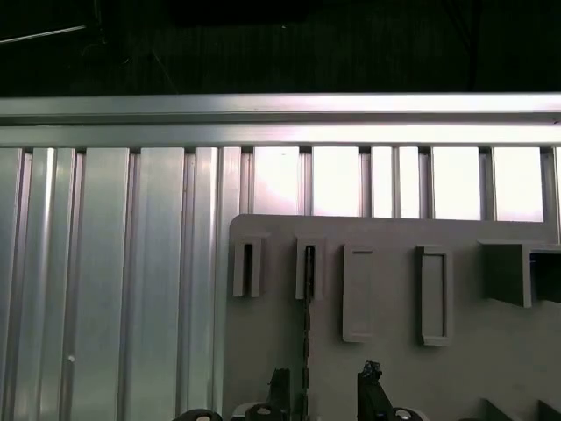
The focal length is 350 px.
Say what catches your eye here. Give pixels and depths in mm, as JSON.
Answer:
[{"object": "grey holder plate", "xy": [394, 369], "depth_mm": 214}]

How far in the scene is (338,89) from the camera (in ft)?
3.327

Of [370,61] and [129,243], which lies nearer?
[129,243]

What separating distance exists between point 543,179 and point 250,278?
0.663ft

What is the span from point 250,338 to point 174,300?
0.055m

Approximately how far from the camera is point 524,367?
0.212 m

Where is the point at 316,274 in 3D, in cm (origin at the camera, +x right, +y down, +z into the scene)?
(2.1, 3.5, 20.3)

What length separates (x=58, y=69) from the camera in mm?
1039

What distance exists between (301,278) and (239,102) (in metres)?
0.122

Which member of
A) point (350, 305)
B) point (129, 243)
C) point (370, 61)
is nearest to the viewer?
point (350, 305)

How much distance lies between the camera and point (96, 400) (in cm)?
22.6

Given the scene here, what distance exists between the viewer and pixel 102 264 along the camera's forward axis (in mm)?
230

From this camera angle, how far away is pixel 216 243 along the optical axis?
228mm

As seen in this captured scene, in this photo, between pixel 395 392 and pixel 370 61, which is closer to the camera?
pixel 395 392

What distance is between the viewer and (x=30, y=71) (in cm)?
104.2

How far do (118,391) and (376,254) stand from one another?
190mm

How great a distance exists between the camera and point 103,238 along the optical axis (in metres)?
0.231

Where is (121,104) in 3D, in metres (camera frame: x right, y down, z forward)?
(-0.108, -0.074, 0.234)
